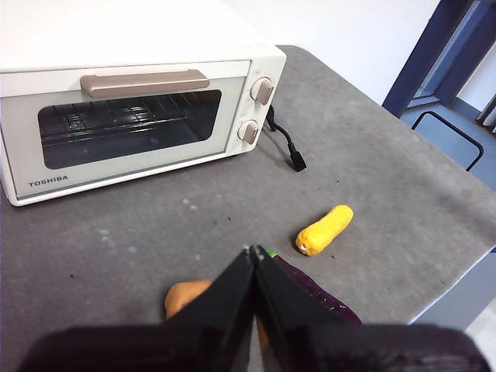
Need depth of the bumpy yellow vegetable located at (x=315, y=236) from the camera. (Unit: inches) 19.5 inches
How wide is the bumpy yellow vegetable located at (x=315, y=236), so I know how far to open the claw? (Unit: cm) 3.4 centimeters
